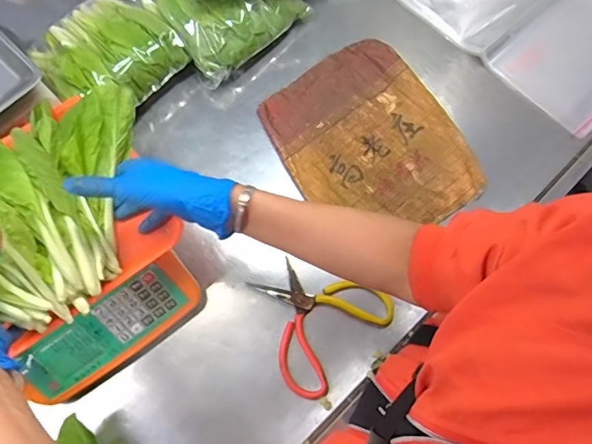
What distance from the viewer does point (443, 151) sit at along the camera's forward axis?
0.67 meters

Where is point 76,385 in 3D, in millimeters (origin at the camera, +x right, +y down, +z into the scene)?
(-262, 195, 562)

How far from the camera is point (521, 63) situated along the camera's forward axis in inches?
27.77

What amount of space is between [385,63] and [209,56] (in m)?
0.26

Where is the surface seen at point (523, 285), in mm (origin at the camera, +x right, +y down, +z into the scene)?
(137, 39, 285)

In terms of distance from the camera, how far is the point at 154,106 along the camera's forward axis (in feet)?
2.32

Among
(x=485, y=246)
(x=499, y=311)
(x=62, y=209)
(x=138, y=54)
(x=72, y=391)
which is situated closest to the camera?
(x=499, y=311)

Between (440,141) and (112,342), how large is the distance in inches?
20.11

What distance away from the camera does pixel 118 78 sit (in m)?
0.63

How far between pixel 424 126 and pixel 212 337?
41.8 centimetres

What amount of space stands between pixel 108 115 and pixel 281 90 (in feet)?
0.89

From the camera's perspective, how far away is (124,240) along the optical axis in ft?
1.72

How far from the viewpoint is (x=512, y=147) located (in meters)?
0.66

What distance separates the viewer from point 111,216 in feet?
1.71

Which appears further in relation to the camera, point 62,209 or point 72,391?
point 72,391

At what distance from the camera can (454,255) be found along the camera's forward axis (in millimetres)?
352

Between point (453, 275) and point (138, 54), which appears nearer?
point (453, 275)

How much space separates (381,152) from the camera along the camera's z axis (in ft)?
2.19

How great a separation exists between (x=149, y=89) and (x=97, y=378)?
39.2cm

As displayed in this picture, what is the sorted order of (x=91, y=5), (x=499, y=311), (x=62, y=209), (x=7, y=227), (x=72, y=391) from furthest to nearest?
(x=91, y=5), (x=72, y=391), (x=62, y=209), (x=7, y=227), (x=499, y=311)

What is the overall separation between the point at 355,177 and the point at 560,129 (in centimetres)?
30.7

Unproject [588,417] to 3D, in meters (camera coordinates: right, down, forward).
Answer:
(0.136, 0.091, 0.220)

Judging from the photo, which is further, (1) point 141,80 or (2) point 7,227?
(1) point 141,80
